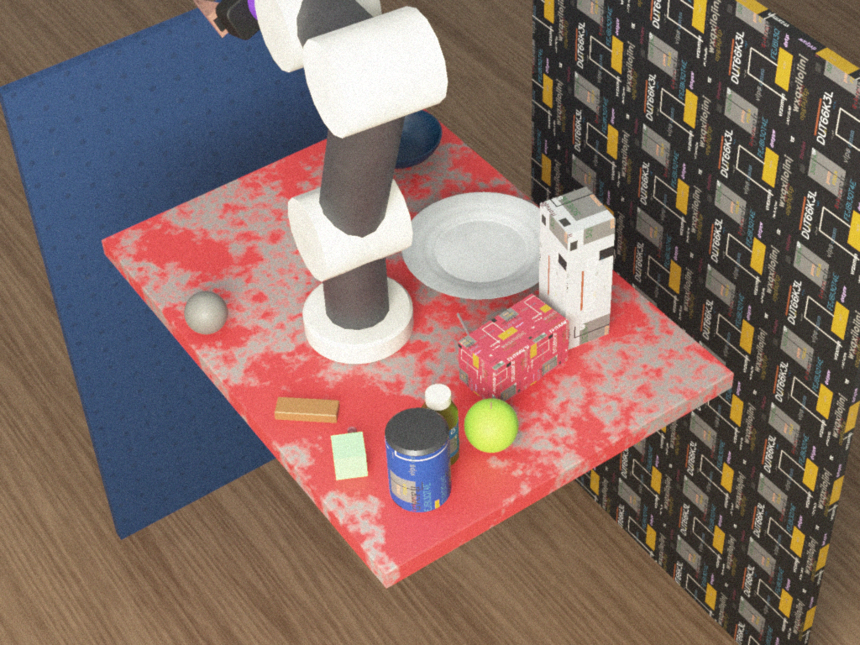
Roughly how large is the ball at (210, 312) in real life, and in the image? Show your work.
Real size ≈ 5.5 cm
Endpoints: (184, 312), (227, 312)
Size in the image = 227 − 184 = 43 px
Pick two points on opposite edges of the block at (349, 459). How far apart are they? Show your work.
Real size ≈ 5.1 cm
Endpoints: (346, 434), (352, 477)
Size in the image = √((352 − 346)² + (477 − 434)²) = 43 px
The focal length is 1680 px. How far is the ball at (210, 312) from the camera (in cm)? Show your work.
Depth = focal length × real size ÷ size in the image = 1680 × 5.5 ÷ 43 = 214.9 cm
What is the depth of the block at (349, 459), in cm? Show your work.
Depth = focal length × real size ÷ size in the image = 1680 × 5.1 ÷ 43 = 199.3 cm
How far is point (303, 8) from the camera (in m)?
1.926
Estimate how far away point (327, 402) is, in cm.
207.9
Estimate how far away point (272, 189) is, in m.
2.397
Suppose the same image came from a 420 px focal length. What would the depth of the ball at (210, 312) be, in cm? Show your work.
Depth = focal length × real size ÷ size in the image = 420 × 5.5 ÷ 43 = 53.7 cm
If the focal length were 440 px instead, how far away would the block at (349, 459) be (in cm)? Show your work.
Depth = focal length × real size ÷ size in the image = 440 × 5.1 ÷ 43 = 52.2 cm
